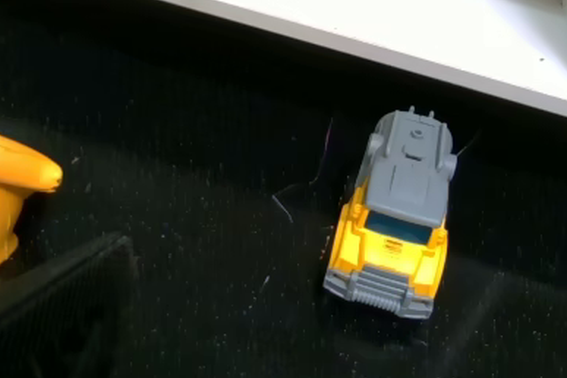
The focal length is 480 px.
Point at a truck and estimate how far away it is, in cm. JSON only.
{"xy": [391, 219], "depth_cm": 23.6}
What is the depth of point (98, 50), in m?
0.40
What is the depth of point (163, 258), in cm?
25.7
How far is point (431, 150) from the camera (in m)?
0.26
